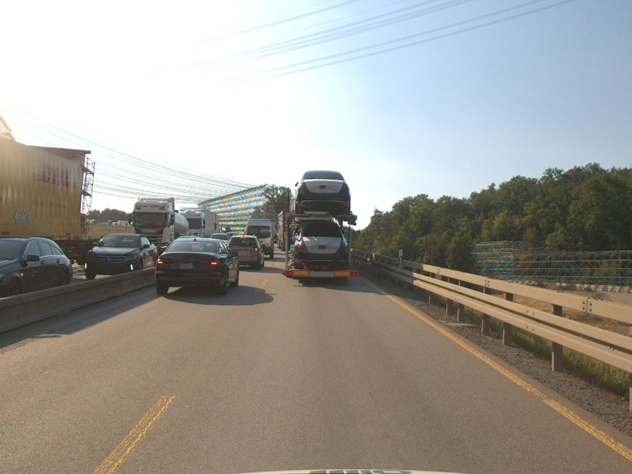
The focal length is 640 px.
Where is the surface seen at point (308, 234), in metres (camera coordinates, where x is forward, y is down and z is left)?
(21.33, -0.08, 0.26)

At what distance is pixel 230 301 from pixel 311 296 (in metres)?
2.51

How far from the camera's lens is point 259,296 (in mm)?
16712

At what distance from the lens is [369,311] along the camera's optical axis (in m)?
13.9

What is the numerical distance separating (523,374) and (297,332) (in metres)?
4.00

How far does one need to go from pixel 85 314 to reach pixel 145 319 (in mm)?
1420

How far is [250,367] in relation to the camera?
752 cm

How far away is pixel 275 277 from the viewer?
24568 mm

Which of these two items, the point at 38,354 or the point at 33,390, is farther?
the point at 38,354

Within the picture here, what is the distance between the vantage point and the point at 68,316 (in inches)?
478

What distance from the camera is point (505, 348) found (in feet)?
31.2

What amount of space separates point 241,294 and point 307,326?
6.26 metres

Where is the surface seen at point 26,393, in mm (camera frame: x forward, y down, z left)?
(6275, 1456, 2820)

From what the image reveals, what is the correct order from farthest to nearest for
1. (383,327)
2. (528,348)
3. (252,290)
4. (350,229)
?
1. (350,229)
2. (252,290)
3. (383,327)
4. (528,348)

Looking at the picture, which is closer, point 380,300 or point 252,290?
point 380,300

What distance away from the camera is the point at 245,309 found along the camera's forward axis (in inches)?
535

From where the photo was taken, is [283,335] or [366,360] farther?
[283,335]

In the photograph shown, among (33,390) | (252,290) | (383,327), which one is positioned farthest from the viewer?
(252,290)

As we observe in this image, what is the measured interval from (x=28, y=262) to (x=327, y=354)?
7813 mm

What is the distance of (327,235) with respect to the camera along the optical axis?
21173 millimetres

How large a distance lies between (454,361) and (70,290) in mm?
8075

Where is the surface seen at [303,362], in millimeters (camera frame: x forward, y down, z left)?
(8068, 1504, 161)

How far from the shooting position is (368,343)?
941 centimetres
